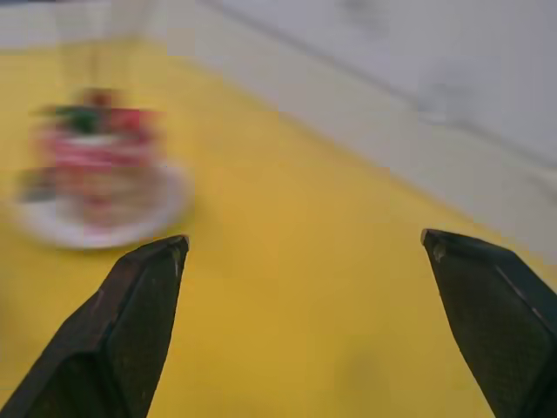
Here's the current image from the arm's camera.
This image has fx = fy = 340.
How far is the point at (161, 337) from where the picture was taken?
7.9 cm

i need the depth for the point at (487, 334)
7.2 cm

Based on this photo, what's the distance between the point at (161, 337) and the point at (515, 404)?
7.4 cm

